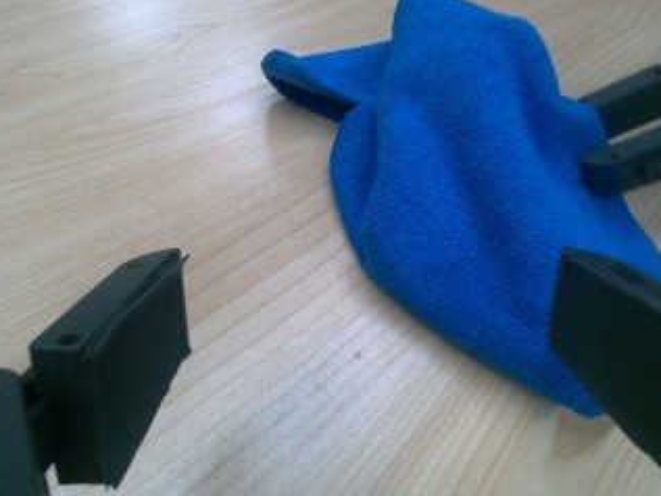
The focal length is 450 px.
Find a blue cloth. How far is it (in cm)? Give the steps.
Position in the image: (463, 136)
Edge pixels: (366, 267), (576, 161)
Span in pixels = √((576 - 366)² + (267 - 161)²) = 235 px
Actual span ≈ 9.5 cm
Depth = focal length · actual span / span in pixels = 450 · 9.5 / 235 = 18.2 cm
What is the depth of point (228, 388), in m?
0.145
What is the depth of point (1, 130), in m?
0.211
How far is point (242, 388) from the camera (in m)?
0.145
